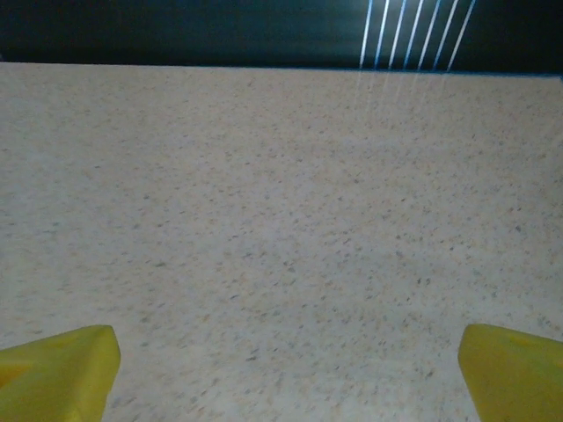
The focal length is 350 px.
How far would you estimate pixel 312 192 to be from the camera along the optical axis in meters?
0.31

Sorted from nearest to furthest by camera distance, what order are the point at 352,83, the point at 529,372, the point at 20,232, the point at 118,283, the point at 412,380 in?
the point at 529,372 → the point at 412,380 → the point at 118,283 → the point at 20,232 → the point at 352,83

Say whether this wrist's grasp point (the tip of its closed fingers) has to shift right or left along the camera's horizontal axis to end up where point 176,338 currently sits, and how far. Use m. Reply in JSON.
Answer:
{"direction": "left", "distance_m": 0.074}

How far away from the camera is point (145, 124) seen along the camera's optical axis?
37.2cm

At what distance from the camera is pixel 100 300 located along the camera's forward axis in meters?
0.25

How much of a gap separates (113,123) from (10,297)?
20.3cm

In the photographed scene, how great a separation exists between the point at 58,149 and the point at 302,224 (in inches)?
10.54

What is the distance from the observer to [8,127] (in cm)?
37.7

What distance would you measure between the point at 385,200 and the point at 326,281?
96 millimetres

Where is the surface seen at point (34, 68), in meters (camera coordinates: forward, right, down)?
(0.452, -0.329, -0.194)

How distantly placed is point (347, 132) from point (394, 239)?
0.13m

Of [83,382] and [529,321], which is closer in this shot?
[83,382]

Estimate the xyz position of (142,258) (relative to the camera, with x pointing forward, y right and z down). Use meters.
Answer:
(0.272, -0.111, 0.035)

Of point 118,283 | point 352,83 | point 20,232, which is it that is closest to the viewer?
point 118,283

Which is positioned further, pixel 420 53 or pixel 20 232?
pixel 420 53

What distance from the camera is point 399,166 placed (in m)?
0.32

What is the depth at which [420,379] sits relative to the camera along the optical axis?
0.699ft

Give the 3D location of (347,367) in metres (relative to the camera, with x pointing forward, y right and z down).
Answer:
(0.219, 0.042, 0.098)

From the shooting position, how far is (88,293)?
25.5 centimetres

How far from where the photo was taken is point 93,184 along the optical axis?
32.1 centimetres

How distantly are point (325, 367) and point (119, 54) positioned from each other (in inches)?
18.60

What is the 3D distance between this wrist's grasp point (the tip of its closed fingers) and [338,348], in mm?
148

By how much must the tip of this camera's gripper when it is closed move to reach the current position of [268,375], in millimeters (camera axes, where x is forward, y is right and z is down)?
(125, -10, 68)

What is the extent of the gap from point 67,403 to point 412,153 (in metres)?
0.33

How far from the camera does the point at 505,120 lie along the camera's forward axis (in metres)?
0.36

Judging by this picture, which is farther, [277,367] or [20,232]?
[20,232]

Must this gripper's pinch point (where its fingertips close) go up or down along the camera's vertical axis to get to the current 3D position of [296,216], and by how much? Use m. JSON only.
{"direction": "up", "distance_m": 0.033}
